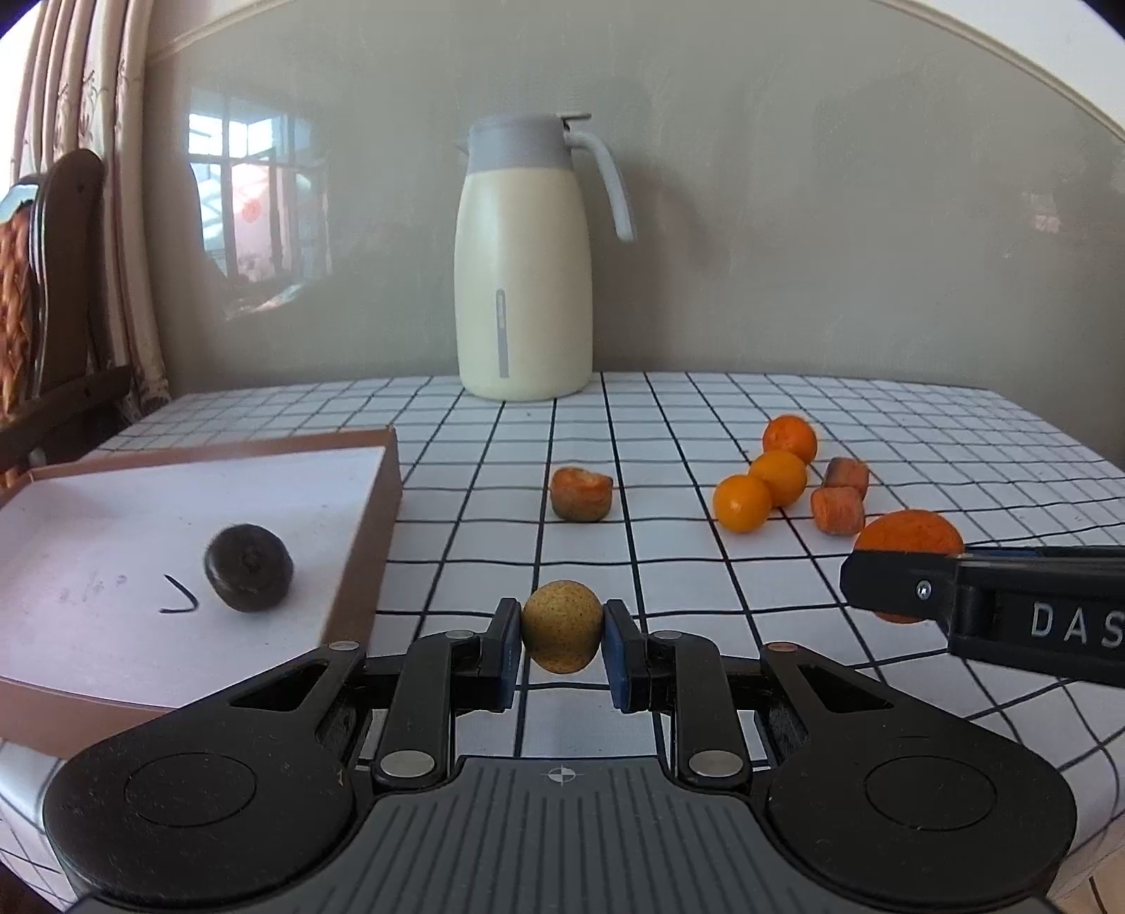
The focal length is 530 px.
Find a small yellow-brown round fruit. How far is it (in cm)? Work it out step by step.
Location: (560, 623)
Endpoints: (562, 581), (562, 673)
Apparent size = 673 − 581 = 92 px
Actual size ≈ 2.6 cm
Distance from the camera = focal length × actual size / apparent size = 530 × 2.6 / 92 = 15.0 cm
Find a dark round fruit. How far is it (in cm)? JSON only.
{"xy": [247, 566], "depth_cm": 20.3}
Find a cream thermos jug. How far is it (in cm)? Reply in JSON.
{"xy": [521, 249], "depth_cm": 42.4}
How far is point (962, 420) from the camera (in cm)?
44.5
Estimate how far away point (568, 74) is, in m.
0.459
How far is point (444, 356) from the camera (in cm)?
60.5
